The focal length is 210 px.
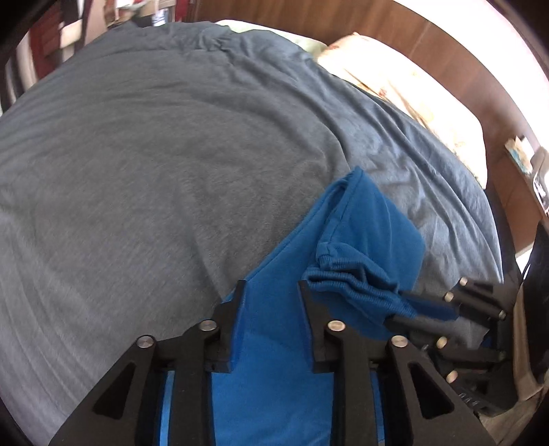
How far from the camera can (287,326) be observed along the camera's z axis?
0.427 feet

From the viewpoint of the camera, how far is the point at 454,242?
0.275 metres

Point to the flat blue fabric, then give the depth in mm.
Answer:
[274,343], 125 mm

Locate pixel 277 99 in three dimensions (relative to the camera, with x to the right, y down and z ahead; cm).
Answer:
(0.8, -23.2, 31.3)

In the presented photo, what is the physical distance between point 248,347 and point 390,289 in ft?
0.355

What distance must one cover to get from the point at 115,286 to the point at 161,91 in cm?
32.5

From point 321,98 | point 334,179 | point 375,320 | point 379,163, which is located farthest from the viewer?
point 321,98

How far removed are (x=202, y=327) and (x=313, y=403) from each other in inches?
4.38

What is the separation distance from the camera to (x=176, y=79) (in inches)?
11.64

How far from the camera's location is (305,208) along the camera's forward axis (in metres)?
0.220

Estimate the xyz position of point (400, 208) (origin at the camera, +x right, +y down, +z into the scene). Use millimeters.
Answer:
(186, -37, 268)

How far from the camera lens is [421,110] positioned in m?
0.390

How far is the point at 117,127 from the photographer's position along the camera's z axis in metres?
0.210

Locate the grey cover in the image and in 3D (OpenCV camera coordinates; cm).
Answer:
(154, 154), at (-13.5, -9.0, 20.3)

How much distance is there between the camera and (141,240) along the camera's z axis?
0.159 meters

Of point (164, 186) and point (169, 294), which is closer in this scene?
point (169, 294)

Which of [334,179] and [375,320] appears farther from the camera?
[334,179]

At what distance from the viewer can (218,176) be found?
0.211 m

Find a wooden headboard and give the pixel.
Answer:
(464, 61)

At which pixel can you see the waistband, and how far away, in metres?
(352, 278), 0.136 metres

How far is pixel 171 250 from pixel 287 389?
14.2 cm
